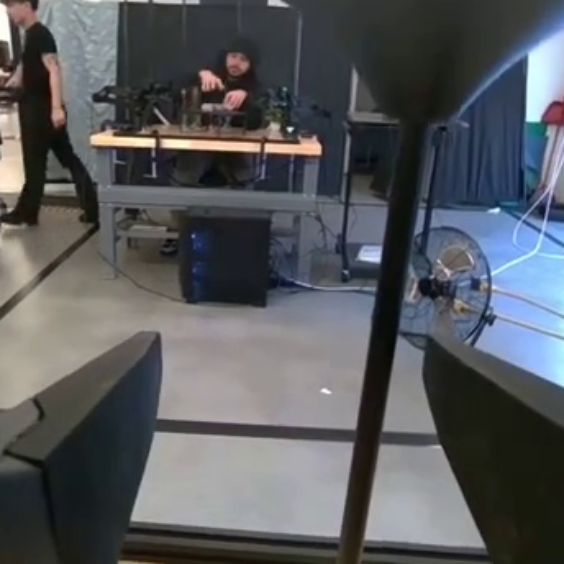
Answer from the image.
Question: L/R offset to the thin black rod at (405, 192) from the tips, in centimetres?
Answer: 1.8 right

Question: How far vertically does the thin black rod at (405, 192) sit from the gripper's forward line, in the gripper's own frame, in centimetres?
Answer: 3.4 up

